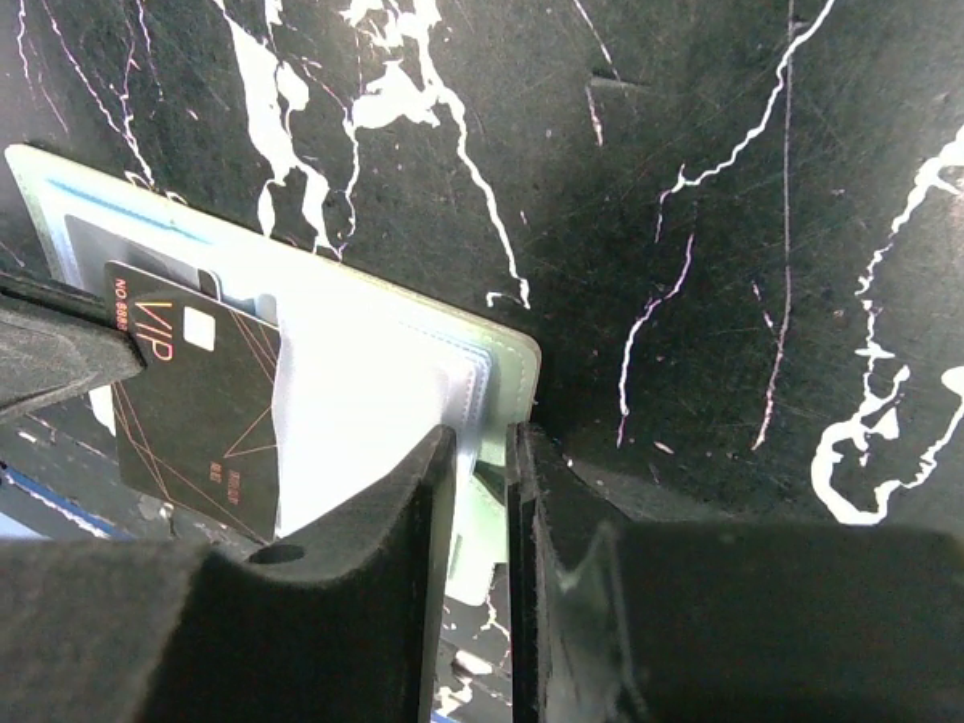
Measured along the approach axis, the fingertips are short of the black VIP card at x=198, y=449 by 0.020 m.
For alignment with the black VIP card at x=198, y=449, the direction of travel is left.
